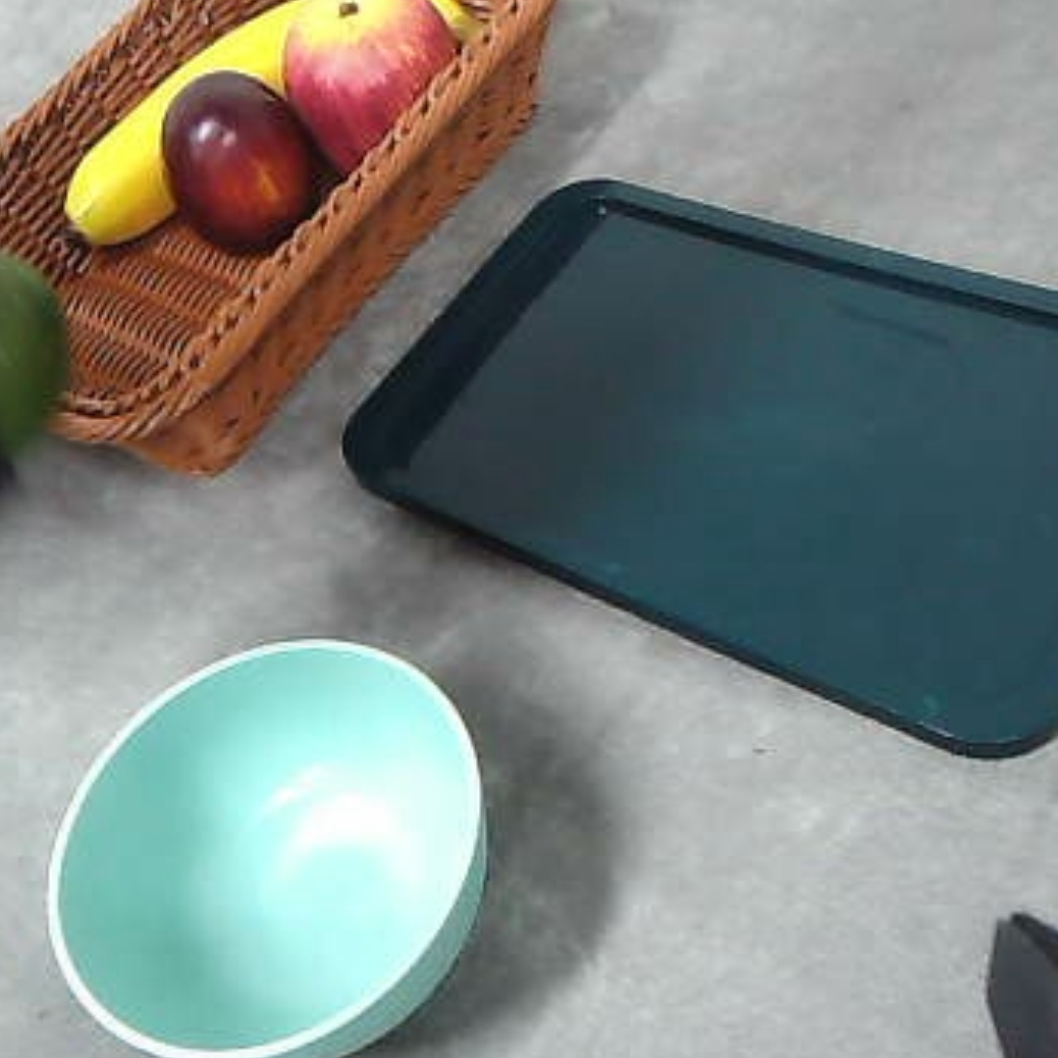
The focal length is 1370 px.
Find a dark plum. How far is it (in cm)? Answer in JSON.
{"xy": [236, 157], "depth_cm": 53.6}
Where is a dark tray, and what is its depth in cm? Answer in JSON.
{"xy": [799, 454], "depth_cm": 44.8}
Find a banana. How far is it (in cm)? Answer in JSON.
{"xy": [139, 145], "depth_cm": 56.9}
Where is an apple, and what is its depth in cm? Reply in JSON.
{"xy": [368, 65], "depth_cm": 52.6}
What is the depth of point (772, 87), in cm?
56.3
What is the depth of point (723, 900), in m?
0.37
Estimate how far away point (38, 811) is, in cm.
45.8
